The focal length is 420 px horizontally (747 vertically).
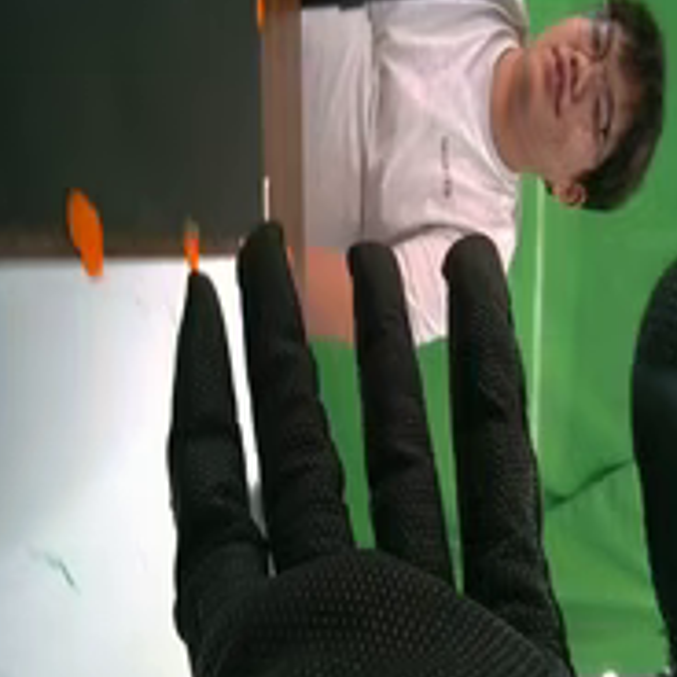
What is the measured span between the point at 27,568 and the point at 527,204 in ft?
5.147

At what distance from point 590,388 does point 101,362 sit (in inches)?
65.15

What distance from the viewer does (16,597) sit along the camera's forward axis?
0.515 feet

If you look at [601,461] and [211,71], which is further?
[601,461]

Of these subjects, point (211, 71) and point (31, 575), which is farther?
point (211, 71)

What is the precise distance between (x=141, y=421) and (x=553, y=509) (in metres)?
1.622

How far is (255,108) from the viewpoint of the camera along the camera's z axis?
0.374 metres

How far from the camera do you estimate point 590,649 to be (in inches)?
60.04

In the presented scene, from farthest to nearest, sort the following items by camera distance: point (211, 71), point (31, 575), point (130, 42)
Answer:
point (211, 71) > point (130, 42) > point (31, 575)

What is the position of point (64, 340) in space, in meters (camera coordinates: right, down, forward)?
(-0.111, 0.001, 0.178)

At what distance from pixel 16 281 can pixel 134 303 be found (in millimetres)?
62

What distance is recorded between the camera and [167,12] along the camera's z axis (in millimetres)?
248

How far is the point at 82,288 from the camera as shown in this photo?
0.615 ft

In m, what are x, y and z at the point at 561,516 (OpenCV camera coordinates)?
(0.852, 0.384, 1.510)

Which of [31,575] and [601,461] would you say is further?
[601,461]

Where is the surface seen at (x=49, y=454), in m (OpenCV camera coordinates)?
(-0.113, 0.026, 0.170)

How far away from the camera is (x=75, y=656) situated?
7.13 inches

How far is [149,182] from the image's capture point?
0.758 feet

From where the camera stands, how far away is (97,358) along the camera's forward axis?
0.195 m

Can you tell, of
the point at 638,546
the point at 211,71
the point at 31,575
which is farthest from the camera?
the point at 638,546

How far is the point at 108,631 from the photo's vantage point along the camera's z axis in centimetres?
20.0

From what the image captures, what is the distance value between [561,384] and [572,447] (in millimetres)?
142

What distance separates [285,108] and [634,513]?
5.331 feet
